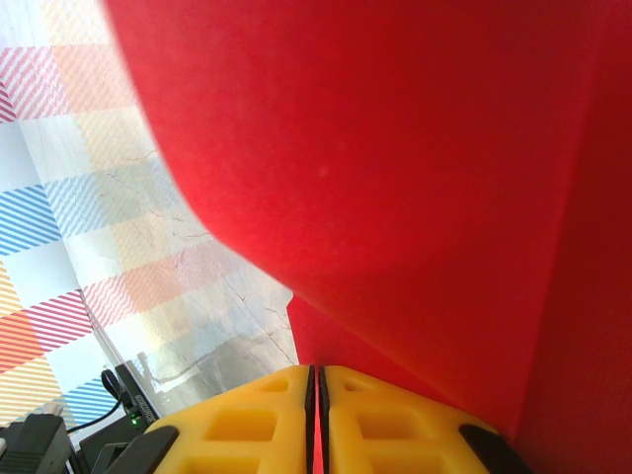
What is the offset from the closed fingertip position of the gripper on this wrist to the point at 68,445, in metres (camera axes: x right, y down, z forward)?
(-0.067, 0.021, 0.011)

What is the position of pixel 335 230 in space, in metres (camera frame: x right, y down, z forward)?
(0.005, -0.002, 0.076)

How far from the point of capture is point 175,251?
0.533ft

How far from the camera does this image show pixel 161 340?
0.245 metres

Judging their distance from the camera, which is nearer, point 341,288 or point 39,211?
point 341,288

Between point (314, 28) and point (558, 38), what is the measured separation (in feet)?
0.122

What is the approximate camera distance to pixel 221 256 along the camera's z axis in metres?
0.126

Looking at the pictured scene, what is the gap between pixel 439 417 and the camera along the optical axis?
64 mm

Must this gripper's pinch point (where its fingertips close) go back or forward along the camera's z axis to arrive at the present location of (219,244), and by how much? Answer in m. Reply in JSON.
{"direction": "forward", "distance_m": 0.031}

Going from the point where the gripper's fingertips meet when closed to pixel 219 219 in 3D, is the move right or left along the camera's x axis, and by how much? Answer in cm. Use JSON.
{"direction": "left", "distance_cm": 2.9}

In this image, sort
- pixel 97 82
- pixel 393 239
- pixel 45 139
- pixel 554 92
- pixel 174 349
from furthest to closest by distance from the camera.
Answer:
pixel 45 139 → pixel 174 349 → pixel 97 82 → pixel 393 239 → pixel 554 92

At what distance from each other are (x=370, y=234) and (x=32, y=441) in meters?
0.098

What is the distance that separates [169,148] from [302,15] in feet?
0.259

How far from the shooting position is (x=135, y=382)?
17.12 inches

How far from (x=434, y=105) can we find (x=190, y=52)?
2.83 inches

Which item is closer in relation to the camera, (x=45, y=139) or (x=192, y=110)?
(x=192, y=110)

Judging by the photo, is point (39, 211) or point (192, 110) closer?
point (192, 110)

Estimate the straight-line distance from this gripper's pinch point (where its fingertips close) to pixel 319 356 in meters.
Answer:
0.007

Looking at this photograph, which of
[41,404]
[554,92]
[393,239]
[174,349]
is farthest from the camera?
[41,404]

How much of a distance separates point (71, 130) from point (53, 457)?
0.212 m

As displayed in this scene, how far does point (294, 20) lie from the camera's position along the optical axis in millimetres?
66

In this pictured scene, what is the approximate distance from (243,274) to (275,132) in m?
0.051

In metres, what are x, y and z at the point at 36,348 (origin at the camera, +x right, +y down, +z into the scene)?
(-0.431, 0.171, 0.601)

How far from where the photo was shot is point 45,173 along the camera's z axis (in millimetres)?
435

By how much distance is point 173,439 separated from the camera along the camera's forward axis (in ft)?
0.194

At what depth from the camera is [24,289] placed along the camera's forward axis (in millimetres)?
568

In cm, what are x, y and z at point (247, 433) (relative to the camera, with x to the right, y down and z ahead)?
(-1.2, 3.6, 7.1)
